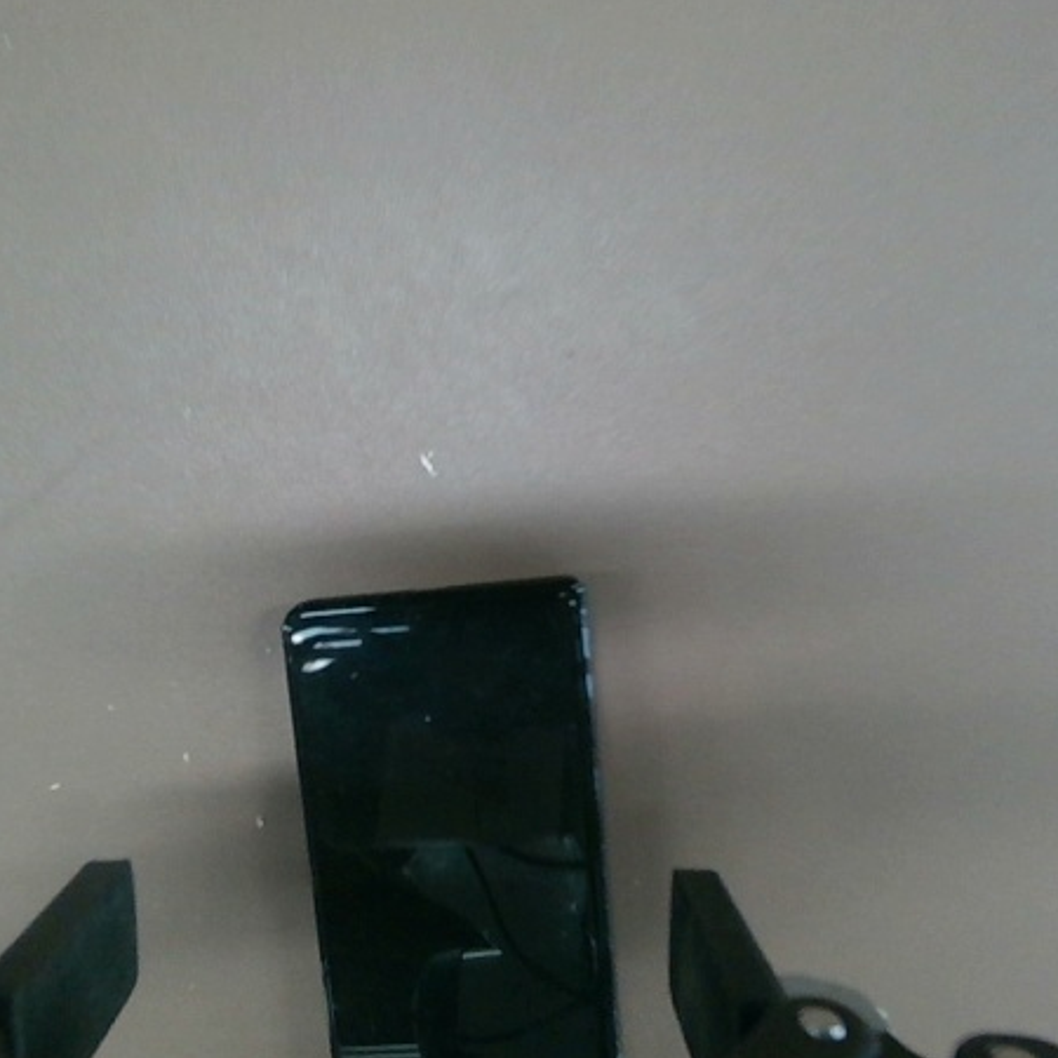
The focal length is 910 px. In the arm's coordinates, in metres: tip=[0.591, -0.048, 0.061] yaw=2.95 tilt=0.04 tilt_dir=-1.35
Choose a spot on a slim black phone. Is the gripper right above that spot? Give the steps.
Slim black phone: pixel (454, 849)
Going straight down, the gripper lands at: (426, 794)
Gap right in the picture ~ 0.006 m
Gap up in the picture ~ -0.014 m
Picture right, in the arm's axes = (cos(yaw), sin(yaw)) = (cos(2.95), sin(2.95)) = (-0.982, 0.190)
Picture up, in the arm's axes = (-sin(yaw), cos(yaw)) = (-0.190, -0.982)
Move = gap right * picture right + gap up * picture up = 0.006 * (-0.982, 0.190) + (-0.014) * (-0.190, -0.982) = (-0.003, 0.015) m
New position = tip + move = (0.591, -0.048) + (-0.003, 0.015) = (0.588, -0.033) m
Length of the move = sqrt((-0.003)**2 + 0.015**2) = 0.015 m
Lined up (within 0.02 m)? 0.015 < 0.02, so yes
